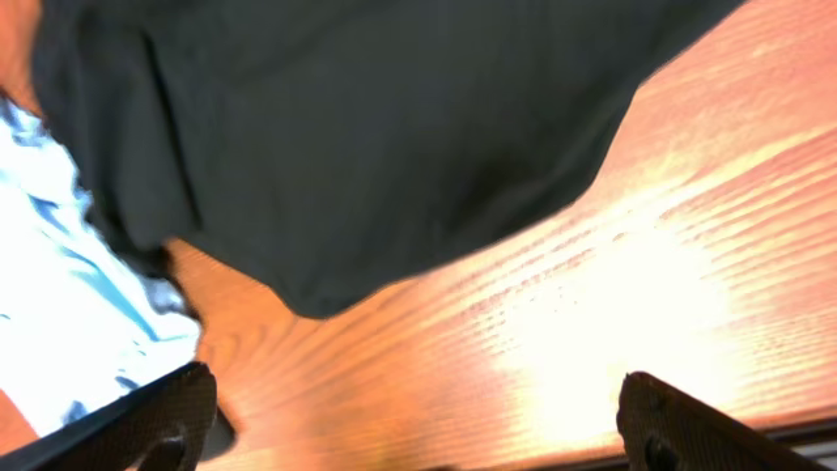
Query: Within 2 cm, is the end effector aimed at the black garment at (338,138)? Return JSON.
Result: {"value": false}
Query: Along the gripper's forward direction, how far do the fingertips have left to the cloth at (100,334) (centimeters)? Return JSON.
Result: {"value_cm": 21.0}
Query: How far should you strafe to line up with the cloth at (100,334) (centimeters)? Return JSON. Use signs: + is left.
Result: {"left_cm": 26.9}
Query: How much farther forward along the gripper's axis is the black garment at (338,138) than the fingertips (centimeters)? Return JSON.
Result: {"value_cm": 20.6}
